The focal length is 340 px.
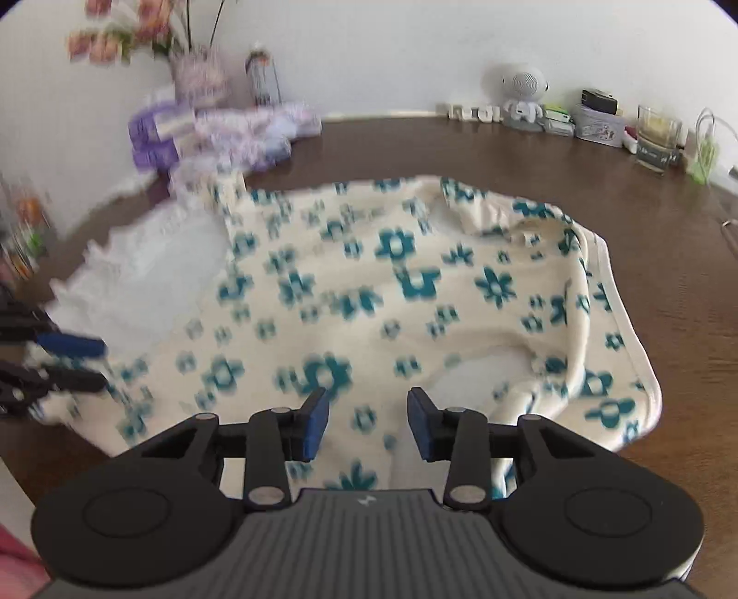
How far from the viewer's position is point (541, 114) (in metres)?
0.523

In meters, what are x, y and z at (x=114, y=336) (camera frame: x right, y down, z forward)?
(-0.230, 0.021, 0.248)

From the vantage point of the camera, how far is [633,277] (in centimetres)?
23.9

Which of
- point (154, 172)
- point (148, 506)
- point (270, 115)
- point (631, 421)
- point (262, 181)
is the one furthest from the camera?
point (154, 172)

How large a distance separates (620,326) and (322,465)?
8.25 inches

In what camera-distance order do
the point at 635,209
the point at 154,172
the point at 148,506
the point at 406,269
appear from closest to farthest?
the point at 148,506 → the point at 406,269 → the point at 635,209 → the point at 154,172

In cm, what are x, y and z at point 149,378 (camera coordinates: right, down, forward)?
(-15.7, 4.7, 20.7)

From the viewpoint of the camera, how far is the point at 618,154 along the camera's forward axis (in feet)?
1.502

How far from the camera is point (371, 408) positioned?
0.184 m

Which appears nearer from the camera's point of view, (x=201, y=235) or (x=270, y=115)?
(x=201, y=235)

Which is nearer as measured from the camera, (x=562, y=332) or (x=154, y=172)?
(x=562, y=332)

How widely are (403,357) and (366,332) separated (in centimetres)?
3.1

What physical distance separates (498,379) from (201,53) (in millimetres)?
806

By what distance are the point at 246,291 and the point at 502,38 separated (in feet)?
2.165

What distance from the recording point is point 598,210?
0.318m

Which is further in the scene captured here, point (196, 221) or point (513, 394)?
point (196, 221)

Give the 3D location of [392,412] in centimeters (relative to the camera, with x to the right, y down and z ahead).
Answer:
(1.2, 5.4, 18.1)

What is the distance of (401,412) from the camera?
0.180 meters

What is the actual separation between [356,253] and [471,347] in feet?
0.413

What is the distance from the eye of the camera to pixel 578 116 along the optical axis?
490mm

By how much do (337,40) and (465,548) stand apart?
2.590 feet

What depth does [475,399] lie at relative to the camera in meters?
0.180

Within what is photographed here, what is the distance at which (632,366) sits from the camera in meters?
0.167
